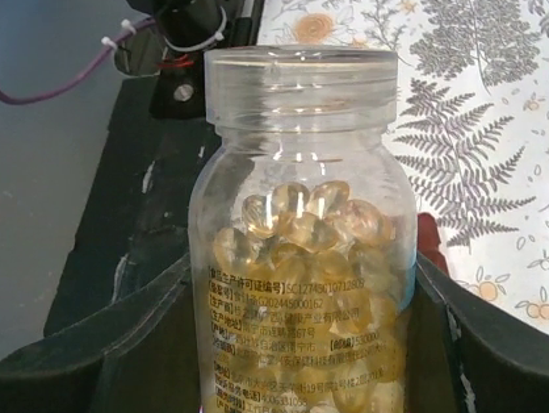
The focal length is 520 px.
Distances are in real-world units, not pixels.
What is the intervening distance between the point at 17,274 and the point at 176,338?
394mm

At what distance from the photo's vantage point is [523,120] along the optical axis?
14.93 inches

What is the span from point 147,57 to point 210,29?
3.48 inches

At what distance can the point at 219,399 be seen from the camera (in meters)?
0.11

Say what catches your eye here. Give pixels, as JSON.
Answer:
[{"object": "clear pill bottle", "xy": [305, 305]}]

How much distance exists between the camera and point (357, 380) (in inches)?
3.99

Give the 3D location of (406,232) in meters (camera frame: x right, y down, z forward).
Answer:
(0.028, 0.005, 0.106)

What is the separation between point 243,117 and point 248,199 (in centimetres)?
1.5

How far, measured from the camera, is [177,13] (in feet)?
1.50

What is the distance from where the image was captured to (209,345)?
0.11 metres

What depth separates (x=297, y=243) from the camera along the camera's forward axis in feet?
0.31

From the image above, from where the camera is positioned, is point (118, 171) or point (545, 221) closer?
point (545, 221)

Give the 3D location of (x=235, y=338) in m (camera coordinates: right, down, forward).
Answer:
(-0.007, 0.026, 0.102)

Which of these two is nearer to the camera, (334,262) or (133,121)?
(334,262)

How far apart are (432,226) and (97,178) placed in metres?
0.30

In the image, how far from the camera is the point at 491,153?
14.71 inches

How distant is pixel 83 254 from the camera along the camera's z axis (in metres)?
0.44

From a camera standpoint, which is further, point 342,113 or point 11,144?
point 11,144
